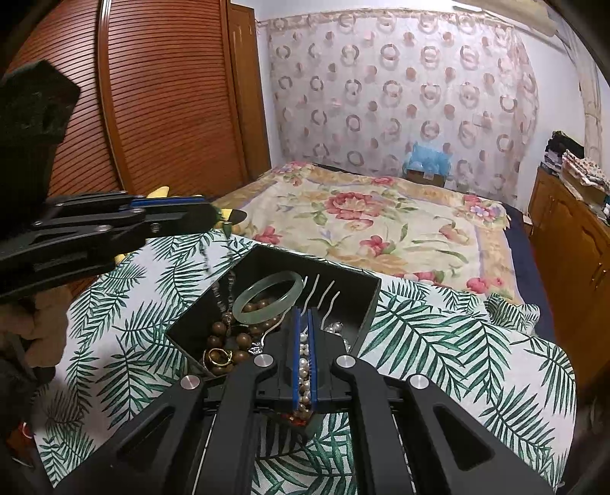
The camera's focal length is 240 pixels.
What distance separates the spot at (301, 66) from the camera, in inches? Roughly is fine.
about 61 in

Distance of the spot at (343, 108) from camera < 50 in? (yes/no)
no

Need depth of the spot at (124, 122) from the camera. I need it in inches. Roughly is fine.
about 24 in

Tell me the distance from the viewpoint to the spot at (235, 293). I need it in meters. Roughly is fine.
about 0.22 m

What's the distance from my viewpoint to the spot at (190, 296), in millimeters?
about 263 mm

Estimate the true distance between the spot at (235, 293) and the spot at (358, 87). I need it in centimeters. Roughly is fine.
about 195 cm

